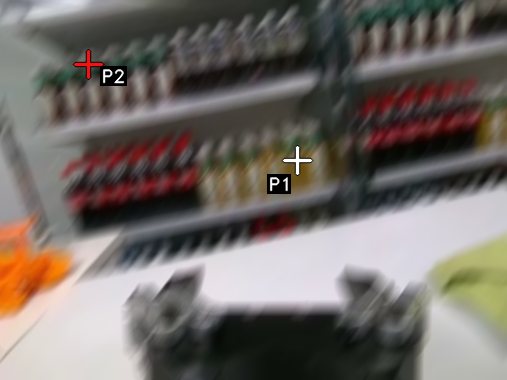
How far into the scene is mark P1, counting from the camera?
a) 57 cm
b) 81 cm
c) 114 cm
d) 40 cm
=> c) 114 cm
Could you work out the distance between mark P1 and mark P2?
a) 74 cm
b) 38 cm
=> a) 74 cm
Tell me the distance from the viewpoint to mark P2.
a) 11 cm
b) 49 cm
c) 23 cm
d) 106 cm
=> d) 106 cm
